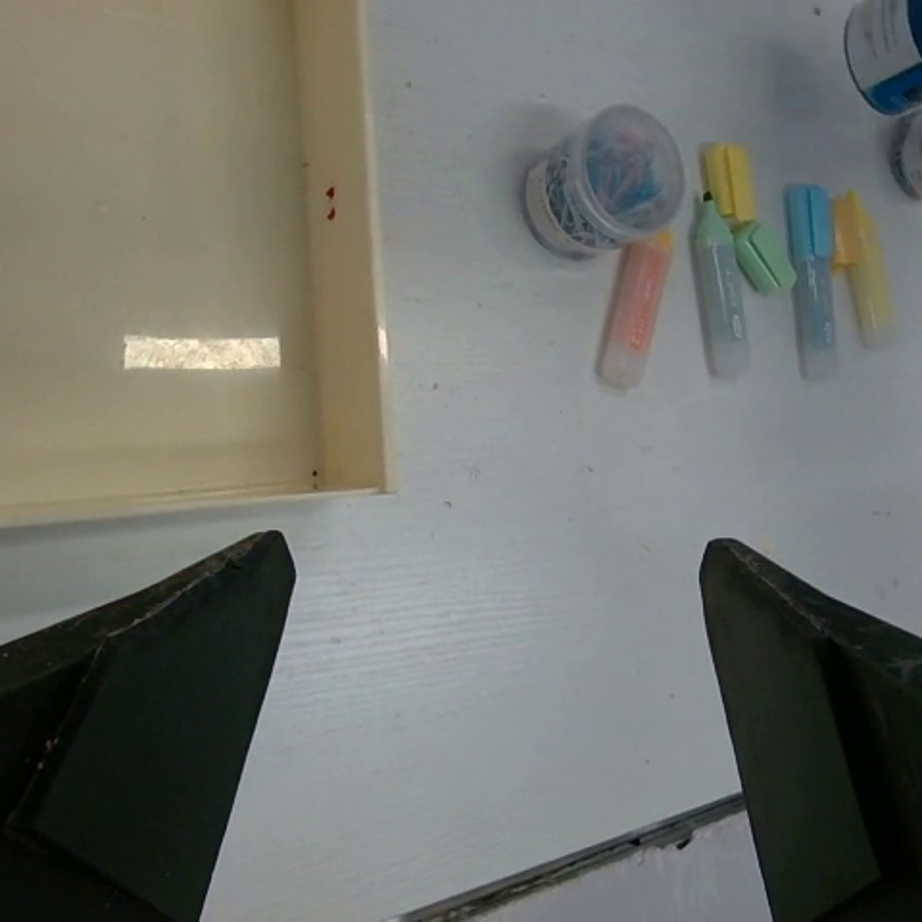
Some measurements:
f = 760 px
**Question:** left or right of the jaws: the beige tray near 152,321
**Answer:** Looks like left.

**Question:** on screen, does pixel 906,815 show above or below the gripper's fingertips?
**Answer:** In the image, pixel 906,815 is below the gripper's fingertips.

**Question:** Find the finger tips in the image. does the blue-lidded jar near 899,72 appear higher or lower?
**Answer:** In the image, the blue-lidded jar near 899,72 appears higher than the finger tips.

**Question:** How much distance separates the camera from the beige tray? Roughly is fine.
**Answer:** Approximately 0.29 m.

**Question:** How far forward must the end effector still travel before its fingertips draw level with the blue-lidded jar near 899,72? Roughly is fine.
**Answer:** 0.32 m ahead.

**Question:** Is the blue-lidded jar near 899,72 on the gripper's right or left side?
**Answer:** right

